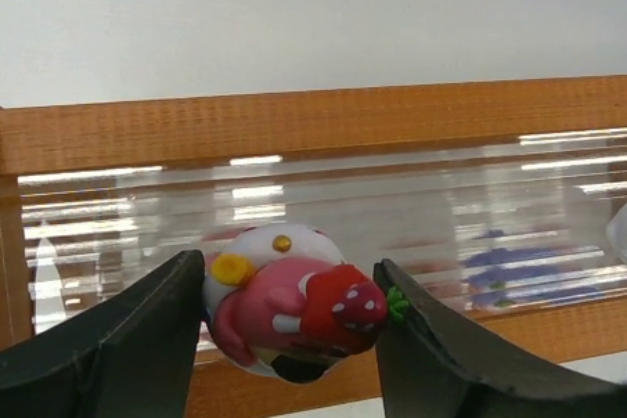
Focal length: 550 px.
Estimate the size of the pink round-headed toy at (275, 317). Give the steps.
Real span ~ 3.6 cm
Edge pixels: (233, 360), (340, 253)
Span in the image = sqrt((340 - 233)**2 + (360 - 253)**2) = 151 px
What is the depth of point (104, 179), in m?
0.181
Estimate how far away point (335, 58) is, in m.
0.483
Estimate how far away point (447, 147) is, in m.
0.204
